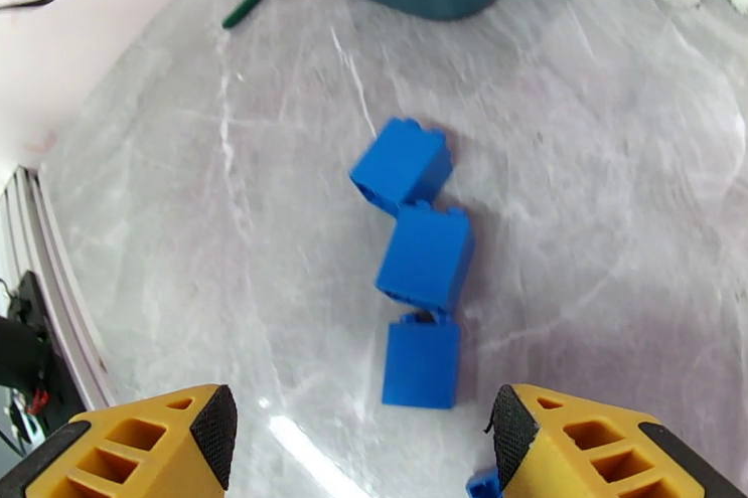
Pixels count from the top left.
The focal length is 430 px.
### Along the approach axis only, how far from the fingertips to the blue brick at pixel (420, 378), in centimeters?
Something like 5.7cm.

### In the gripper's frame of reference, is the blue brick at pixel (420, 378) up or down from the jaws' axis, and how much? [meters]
The gripper should go 0.061m down.

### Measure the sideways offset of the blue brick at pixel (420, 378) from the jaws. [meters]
Around 0.024m to the right.

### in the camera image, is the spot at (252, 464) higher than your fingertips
No.

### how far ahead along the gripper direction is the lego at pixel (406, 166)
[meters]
0.123m more.

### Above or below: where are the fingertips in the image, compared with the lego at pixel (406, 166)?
The fingertips appear below the lego at pixel (406, 166) in the image.

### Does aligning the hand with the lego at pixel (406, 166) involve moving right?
yes

